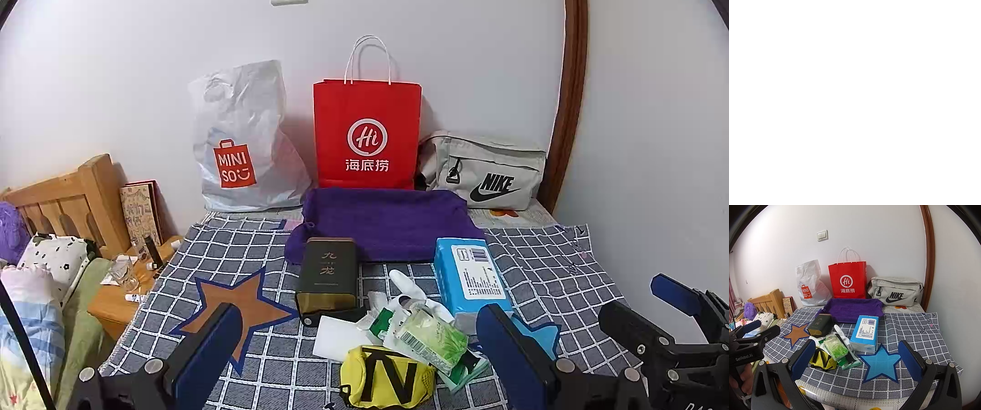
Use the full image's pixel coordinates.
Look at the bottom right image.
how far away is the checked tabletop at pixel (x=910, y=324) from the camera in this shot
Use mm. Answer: 444
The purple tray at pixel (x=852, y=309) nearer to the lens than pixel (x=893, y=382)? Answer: No.
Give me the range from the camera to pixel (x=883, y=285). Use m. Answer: 0.574
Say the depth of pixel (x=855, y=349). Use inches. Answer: 13.7
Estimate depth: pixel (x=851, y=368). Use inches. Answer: 11.4
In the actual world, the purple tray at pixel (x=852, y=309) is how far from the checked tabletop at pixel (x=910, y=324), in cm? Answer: 35.5
